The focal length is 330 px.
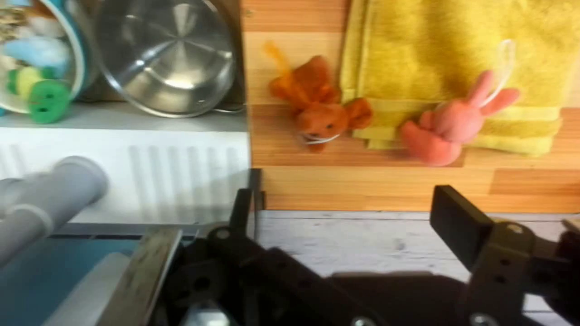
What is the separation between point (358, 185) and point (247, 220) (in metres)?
0.218

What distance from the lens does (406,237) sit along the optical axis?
0.307 m

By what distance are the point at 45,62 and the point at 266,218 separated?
0.849ft

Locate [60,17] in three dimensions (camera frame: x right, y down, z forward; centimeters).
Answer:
(-20.4, -13.1, 29.7)

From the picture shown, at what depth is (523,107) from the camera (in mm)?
271

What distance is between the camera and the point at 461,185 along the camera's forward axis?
32.3 centimetres

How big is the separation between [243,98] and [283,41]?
3.39 inches

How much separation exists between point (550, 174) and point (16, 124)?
0.505m

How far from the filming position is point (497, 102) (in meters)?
0.251

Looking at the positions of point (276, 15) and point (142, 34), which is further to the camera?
point (142, 34)

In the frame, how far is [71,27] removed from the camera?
0.991 feet

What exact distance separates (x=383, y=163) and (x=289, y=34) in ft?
0.472

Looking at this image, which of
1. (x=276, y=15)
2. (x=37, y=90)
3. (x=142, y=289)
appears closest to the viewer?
(x=142, y=289)

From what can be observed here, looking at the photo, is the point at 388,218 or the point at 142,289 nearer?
the point at 142,289

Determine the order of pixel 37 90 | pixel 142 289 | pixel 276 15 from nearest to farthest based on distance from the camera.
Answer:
pixel 142 289
pixel 276 15
pixel 37 90

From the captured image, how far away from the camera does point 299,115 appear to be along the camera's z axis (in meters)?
0.265

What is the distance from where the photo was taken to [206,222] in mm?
345

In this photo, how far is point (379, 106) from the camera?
11.07 inches

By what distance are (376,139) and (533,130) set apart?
12.7cm

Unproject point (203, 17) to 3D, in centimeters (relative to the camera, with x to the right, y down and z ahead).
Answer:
(-8.0, -13.7, 31.2)

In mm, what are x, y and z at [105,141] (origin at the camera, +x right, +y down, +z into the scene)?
(-171, -20, 311)

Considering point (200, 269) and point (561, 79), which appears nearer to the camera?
point (200, 269)

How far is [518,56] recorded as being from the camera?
0.845 feet
